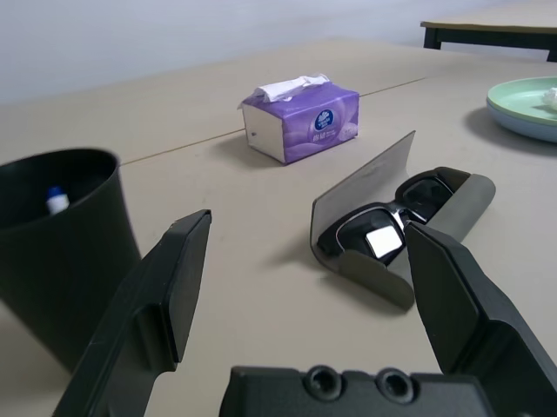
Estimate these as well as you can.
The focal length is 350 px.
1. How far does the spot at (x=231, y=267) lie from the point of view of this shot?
Roughly 28.0 centimetres.
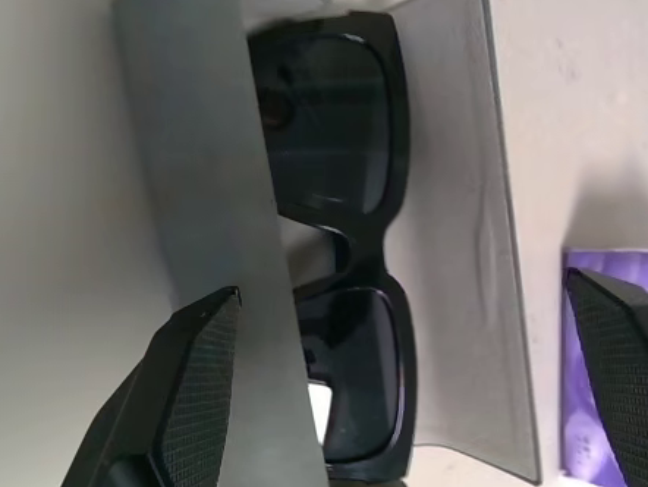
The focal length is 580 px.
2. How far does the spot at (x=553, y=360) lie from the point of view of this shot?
Roughly 29.0 centimetres.
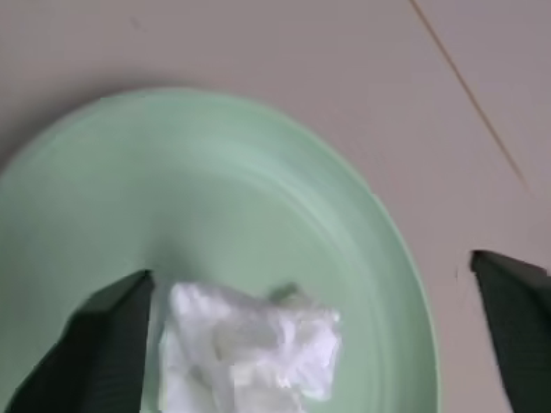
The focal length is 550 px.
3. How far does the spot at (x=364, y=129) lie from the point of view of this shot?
Roughly 30.8 centimetres.
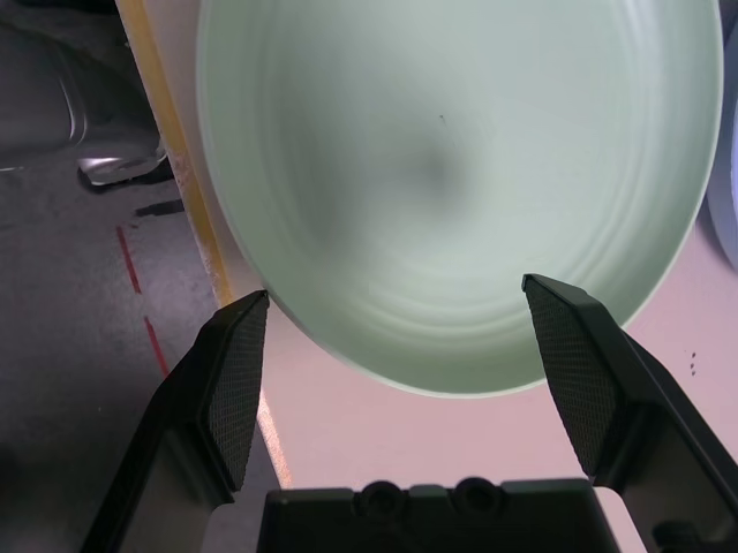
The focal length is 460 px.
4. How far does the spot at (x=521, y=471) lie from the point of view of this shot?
Roughly 20.4 centimetres.
